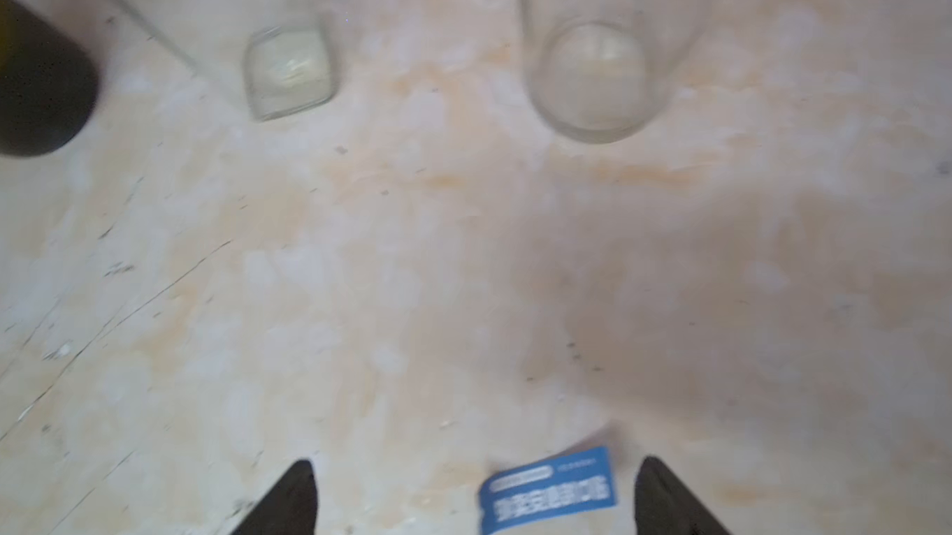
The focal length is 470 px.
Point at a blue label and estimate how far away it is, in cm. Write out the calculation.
Position in the image: (547, 492)
Endpoints: (480, 510), (612, 473)
Apparent span = sqrt((612 - 480)^2 + (510 - 473)^2) = 137 px
Actual span: about 5.8 cm
Distance = focal length * actual span / apparent span = 470 * 5.8 / 137 = 19.9 cm
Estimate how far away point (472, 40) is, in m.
0.264
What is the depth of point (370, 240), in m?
0.240
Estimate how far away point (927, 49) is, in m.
0.231
